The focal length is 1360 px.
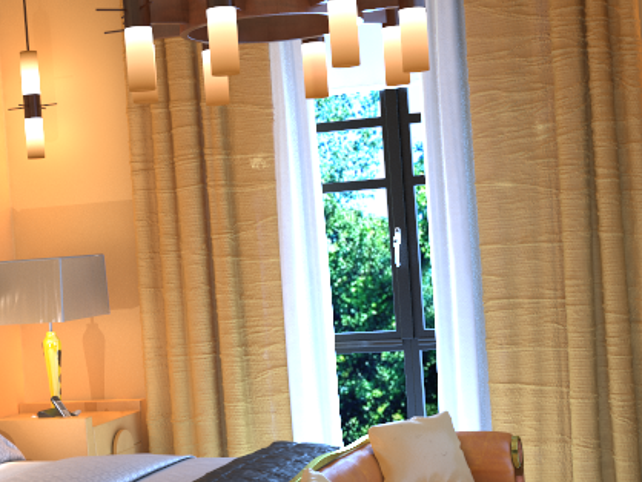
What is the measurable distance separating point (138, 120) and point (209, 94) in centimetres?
168

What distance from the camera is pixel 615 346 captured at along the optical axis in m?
5.93

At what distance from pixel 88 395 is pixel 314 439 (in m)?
1.27

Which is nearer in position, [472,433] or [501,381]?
[472,433]

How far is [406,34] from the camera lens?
4.41 meters

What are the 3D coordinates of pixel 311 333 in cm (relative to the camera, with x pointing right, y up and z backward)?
(-5, -44, -646)

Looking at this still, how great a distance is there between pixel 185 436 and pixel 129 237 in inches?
41.5

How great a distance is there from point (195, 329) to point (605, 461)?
197 centimetres

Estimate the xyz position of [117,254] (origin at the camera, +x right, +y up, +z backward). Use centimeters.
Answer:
(-103, -7, -683)

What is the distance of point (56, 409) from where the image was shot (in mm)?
6356

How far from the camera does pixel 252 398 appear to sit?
6.49 m

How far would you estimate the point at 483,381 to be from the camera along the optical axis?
6.24 meters

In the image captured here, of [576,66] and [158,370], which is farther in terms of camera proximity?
[158,370]

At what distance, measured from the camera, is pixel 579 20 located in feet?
19.6

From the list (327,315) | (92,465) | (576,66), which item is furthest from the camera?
(327,315)

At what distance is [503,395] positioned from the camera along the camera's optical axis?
6.15 metres

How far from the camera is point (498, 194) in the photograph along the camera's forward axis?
6131 mm

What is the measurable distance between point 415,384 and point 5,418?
206cm

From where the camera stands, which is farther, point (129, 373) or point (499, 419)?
point (129, 373)

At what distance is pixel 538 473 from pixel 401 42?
2.48m

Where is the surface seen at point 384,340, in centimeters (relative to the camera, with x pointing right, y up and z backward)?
(31, -49, -670)

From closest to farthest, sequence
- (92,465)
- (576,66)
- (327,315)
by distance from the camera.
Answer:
(92,465) < (576,66) < (327,315)

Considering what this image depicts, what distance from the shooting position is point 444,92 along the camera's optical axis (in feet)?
20.3
